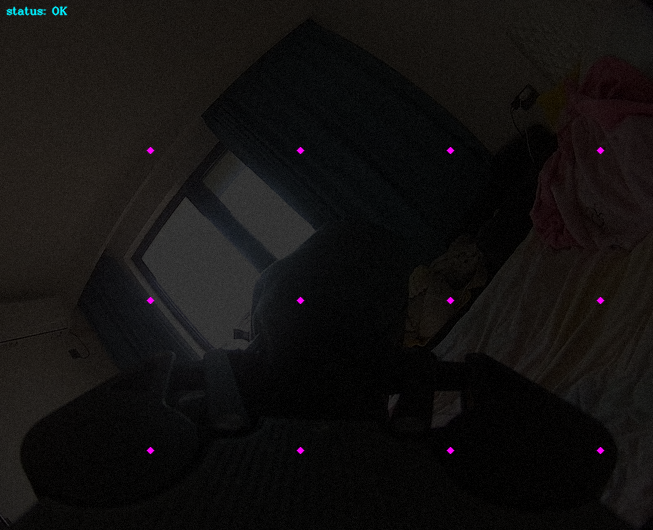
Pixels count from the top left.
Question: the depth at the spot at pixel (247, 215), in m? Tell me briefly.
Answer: I'd say 2.09m.

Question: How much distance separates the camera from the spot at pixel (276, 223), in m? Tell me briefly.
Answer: Around 2.05m.

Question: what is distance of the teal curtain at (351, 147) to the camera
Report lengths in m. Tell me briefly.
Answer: Its depth is about 1.77m.

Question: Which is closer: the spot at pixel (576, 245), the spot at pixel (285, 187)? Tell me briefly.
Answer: It looks like the spot at pixel (576, 245) is nearer.

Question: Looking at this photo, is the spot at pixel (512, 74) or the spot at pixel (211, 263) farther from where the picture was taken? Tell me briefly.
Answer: The more distant is the spot at pixel (211, 263).

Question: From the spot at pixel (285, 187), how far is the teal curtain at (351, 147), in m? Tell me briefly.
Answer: About 0.47m, straight-line.

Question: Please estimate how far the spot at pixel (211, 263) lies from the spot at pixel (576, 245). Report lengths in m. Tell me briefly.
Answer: That's roughly 2.16m.

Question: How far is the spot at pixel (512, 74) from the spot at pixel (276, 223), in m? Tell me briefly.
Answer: The distance is about 1.69m.

